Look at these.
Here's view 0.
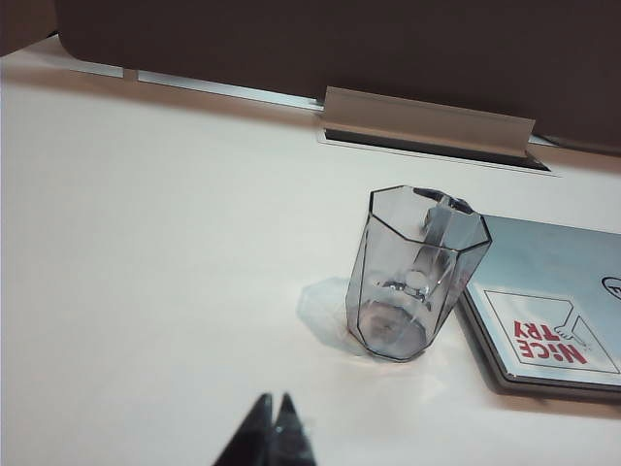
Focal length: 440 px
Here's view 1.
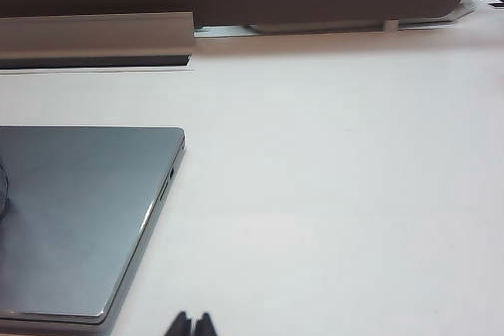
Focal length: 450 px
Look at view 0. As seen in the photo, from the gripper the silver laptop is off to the right.
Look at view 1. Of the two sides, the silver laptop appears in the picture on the left.
